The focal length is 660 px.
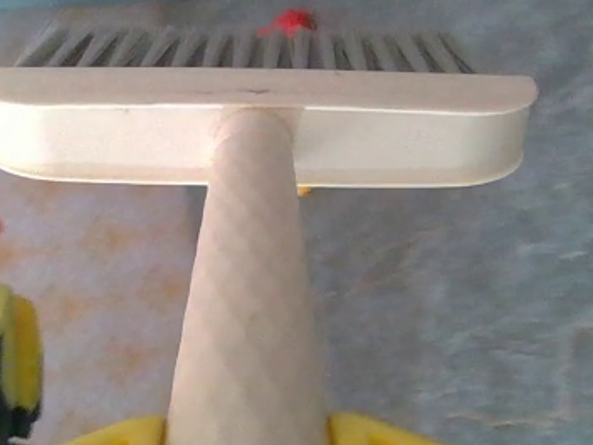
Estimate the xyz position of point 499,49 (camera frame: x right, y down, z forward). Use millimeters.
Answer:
(97, -83, 320)

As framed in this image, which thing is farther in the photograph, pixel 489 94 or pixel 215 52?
pixel 215 52

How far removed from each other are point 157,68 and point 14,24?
638 millimetres

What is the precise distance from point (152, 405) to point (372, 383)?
0.385m

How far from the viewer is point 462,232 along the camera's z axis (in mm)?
362

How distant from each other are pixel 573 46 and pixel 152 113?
0.659ft

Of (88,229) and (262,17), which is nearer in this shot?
(262,17)

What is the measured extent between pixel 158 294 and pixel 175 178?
62.0 centimetres

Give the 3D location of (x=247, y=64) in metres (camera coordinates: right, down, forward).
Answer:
(-0.015, -0.048, 0.197)

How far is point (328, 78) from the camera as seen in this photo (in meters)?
0.179

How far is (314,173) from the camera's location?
0.180m

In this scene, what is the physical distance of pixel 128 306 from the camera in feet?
2.482

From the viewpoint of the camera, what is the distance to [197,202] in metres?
0.734

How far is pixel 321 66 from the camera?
0.199 m

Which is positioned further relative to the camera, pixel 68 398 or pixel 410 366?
pixel 68 398

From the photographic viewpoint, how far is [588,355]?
0.304 meters

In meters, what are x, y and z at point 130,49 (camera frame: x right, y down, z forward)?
(-0.053, -0.055, 0.203)

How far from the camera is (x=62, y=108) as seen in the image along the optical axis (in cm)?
16.5

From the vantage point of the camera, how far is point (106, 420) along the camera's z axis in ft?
2.417

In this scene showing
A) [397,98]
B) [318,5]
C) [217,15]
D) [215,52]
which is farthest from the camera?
[217,15]

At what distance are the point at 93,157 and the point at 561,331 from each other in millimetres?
237

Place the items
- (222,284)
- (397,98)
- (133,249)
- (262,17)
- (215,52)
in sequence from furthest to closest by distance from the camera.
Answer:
(133,249)
(262,17)
(215,52)
(397,98)
(222,284)

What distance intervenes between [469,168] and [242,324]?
105mm
